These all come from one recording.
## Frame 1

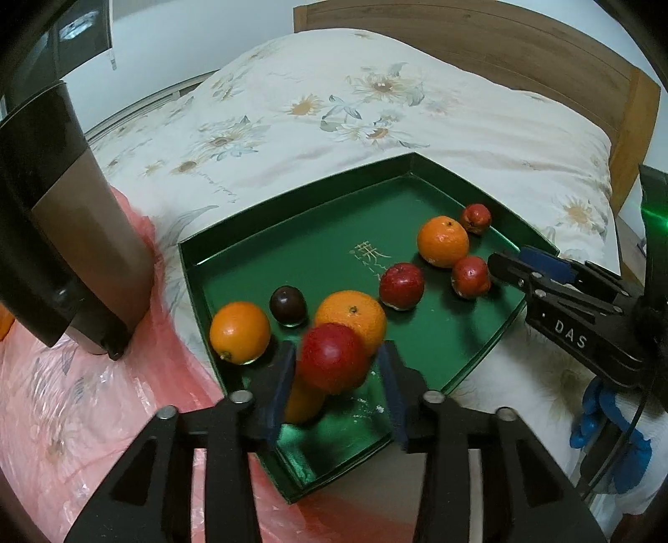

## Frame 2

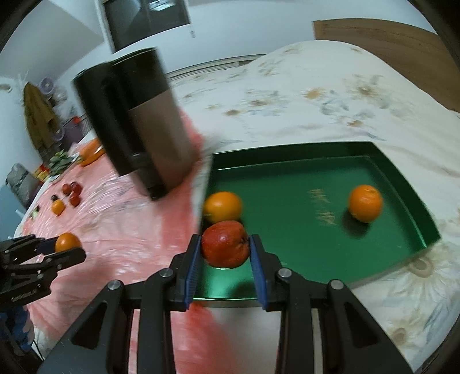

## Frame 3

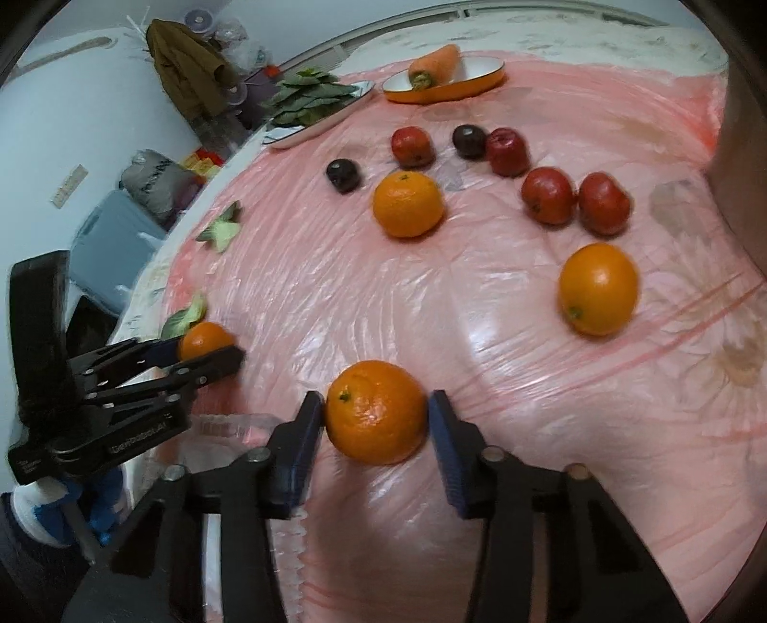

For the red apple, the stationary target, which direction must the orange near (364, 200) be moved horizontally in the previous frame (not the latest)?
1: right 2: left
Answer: 2
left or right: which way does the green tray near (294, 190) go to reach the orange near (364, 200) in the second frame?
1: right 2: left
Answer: 1
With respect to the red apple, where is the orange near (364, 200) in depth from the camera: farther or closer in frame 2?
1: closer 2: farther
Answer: 2
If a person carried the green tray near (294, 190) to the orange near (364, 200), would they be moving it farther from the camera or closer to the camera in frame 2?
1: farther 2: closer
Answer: 2
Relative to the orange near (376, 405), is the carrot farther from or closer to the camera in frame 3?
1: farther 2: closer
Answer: 1
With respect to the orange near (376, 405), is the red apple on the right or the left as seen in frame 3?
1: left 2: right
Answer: 2
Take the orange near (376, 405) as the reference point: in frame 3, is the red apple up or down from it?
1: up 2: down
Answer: 1
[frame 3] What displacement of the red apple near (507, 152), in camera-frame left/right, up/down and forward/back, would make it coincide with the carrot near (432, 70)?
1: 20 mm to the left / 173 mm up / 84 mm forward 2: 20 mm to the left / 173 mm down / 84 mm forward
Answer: 1
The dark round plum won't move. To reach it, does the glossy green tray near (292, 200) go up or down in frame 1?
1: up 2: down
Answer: 2
